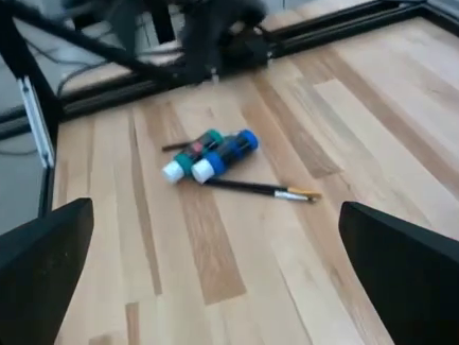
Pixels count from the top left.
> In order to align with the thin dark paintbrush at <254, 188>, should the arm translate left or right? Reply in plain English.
Right, as far as I can tell.
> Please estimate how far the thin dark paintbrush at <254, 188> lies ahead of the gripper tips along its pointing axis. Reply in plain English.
About 315 millimetres along the axis.
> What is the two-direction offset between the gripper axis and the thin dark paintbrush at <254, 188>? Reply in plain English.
Move 80 millimetres to the right and 145 millimetres down.
